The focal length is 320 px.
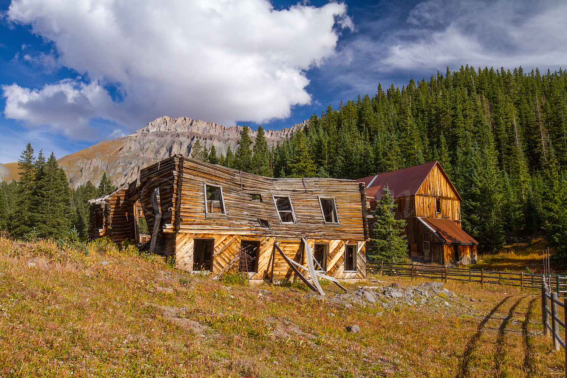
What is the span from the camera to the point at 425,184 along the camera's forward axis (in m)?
39.2

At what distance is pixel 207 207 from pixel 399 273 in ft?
61.3

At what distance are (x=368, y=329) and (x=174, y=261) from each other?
392 inches

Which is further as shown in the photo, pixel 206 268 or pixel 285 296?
pixel 206 268

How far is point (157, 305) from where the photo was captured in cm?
1009

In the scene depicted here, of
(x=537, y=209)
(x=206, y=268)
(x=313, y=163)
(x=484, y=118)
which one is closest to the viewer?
(x=206, y=268)

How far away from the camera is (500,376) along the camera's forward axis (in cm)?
765

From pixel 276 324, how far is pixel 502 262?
1506 inches

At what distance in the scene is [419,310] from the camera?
1552cm

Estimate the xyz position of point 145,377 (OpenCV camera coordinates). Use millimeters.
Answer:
(-2553, 3492, 5957)

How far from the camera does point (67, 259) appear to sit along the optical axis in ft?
40.1

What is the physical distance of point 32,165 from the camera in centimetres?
5862

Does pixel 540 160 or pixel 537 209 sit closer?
pixel 537 209

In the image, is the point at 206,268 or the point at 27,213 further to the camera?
the point at 27,213

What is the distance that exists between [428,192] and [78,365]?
39972 millimetres

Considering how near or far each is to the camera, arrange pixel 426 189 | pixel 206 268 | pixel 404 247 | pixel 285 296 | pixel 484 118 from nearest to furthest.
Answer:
pixel 285 296, pixel 206 268, pixel 404 247, pixel 426 189, pixel 484 118

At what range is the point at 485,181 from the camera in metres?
48.0

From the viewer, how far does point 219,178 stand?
63.3 feet

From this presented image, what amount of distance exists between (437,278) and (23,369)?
2717 centimetres

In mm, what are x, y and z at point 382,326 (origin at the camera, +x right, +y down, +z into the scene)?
(3755, 5185, 12164)

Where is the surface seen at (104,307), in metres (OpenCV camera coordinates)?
(-4.84, 3.22, 8.72)

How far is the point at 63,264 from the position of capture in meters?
11.7

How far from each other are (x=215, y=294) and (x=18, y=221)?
56997 mm
